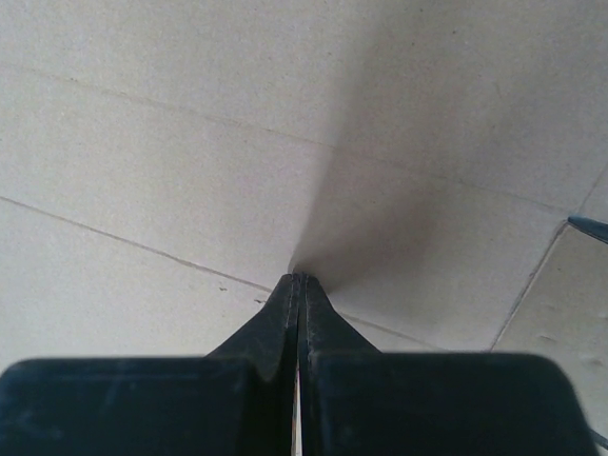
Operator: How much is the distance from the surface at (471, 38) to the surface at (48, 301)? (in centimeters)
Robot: 22.2 cm
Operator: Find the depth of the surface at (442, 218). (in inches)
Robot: 4.8 in
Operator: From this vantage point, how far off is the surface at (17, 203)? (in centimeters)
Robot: 17.9 cm
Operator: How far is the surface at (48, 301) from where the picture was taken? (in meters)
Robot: 0.211 m
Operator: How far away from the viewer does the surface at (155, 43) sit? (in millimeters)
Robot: 123 mm
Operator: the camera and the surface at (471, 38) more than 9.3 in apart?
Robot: no
